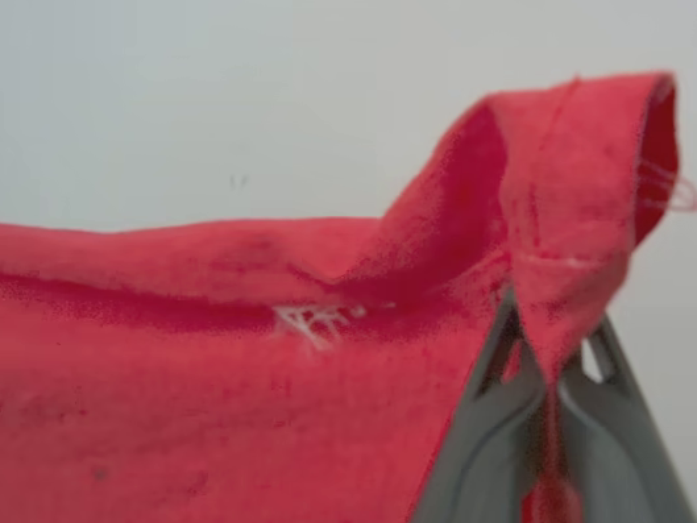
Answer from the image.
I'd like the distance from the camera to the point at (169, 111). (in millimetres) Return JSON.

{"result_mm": 629}

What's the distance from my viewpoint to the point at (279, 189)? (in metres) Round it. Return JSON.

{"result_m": 0.60}

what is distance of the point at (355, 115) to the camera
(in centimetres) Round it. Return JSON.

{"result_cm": 54}

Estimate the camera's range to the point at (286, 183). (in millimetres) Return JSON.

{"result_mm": 595}

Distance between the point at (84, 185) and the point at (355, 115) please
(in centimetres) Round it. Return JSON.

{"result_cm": 31}

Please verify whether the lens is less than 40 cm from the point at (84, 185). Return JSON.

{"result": false}

